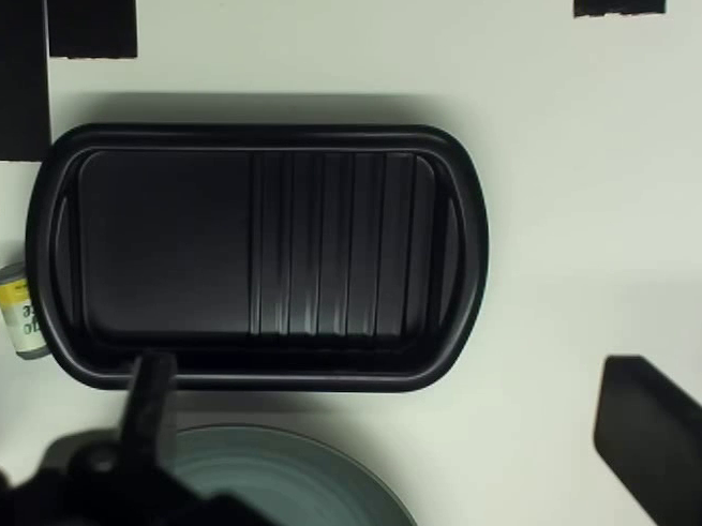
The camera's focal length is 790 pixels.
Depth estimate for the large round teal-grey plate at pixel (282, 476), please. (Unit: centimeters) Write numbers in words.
forty-nine centimetres
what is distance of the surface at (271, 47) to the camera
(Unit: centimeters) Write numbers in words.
forty-four centimetres
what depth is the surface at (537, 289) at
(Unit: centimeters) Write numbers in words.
forty-nine centimetres
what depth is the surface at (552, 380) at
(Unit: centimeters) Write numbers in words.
fifty-one centimetres
